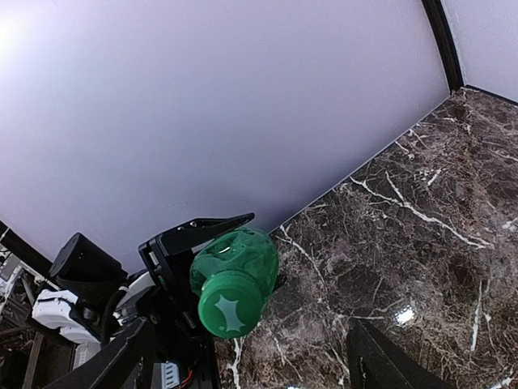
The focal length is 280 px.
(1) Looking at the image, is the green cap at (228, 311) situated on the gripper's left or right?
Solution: left
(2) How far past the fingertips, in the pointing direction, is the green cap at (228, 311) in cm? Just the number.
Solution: 2.1
